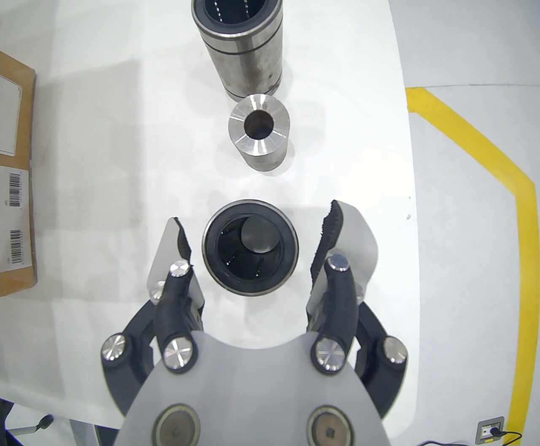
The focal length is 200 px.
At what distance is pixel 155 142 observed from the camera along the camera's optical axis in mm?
180

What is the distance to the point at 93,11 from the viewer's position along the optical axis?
184 mm

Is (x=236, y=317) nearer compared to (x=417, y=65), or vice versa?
(x=236, y=317)

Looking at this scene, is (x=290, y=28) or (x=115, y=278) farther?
(x=115, y=278)

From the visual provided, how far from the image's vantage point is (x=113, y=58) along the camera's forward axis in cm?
18.3

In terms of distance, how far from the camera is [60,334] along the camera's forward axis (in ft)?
0.640

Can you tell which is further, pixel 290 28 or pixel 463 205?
pixel 463 205

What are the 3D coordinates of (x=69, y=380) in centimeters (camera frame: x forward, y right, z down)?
(19.5, -21.0, 18.1)

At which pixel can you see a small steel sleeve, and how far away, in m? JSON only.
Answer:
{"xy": [259, 131], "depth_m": 0.126}

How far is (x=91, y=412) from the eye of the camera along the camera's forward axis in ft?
0.633

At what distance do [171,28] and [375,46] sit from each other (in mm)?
184

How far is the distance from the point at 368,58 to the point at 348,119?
5.5cm

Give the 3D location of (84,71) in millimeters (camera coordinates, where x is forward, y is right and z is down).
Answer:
(186, -180, -146)

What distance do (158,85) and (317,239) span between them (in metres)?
0.198

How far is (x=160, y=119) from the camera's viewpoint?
17.9cm

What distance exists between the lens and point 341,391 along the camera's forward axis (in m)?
0.051

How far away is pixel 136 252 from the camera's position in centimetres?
18.4

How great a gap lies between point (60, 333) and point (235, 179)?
0.248 m
